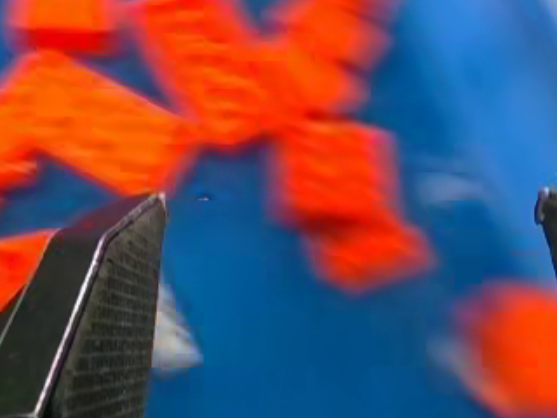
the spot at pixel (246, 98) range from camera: 0.211 m
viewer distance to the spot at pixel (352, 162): 0.209 m
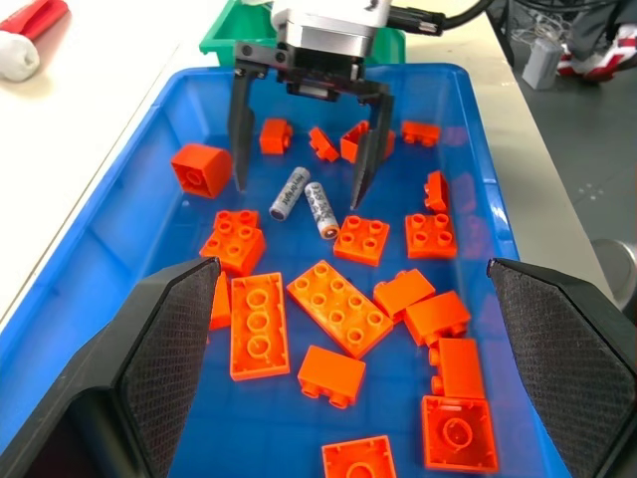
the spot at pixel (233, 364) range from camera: 0.199 m
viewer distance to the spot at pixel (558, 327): 0.073 m
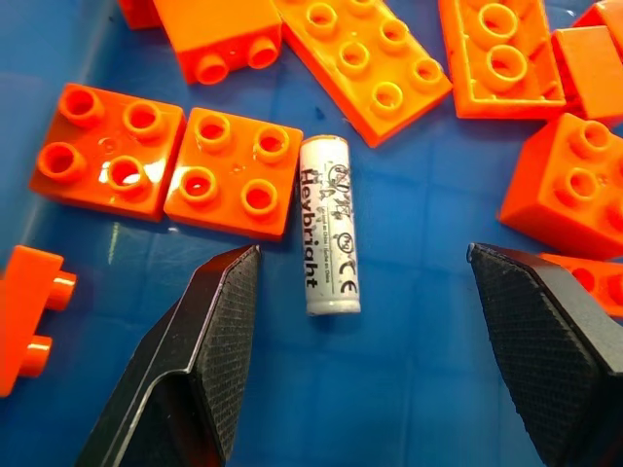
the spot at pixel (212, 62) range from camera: 0.103 m
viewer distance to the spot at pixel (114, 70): 0.109 m
